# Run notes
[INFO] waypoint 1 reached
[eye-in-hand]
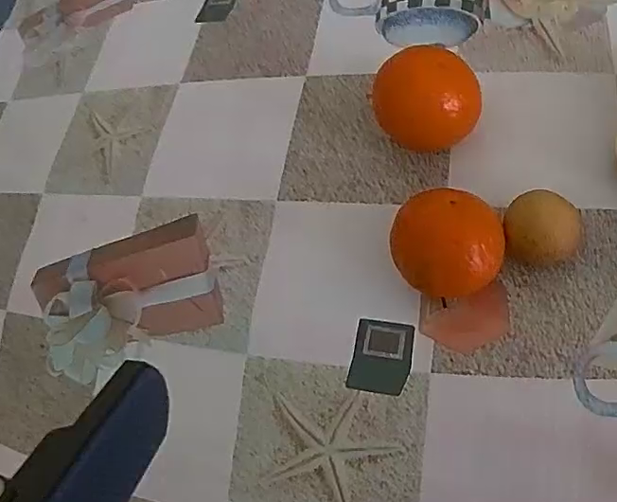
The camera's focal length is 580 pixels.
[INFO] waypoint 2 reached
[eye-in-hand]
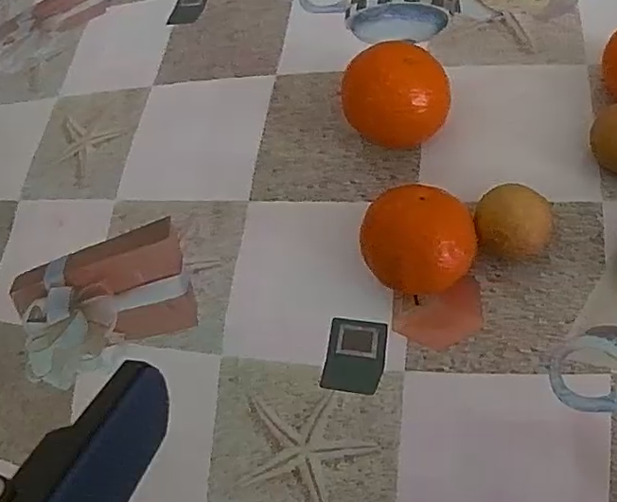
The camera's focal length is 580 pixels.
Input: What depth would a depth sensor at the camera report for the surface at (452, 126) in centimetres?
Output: 21.1
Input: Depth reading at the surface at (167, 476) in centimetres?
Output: 19.7
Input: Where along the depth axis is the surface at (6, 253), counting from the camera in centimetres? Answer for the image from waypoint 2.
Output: 25.9
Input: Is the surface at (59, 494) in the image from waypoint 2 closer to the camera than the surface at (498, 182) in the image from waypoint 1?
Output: Yep.
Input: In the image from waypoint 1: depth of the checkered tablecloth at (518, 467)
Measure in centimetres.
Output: 16.4
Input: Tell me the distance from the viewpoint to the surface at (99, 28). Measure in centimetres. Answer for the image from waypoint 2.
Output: 29.9
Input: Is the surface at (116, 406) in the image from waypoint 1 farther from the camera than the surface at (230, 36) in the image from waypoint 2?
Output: Nope.
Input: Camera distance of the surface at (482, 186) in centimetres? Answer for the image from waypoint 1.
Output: 20.2
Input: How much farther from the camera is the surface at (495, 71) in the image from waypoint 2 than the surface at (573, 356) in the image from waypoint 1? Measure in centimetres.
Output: 4.5
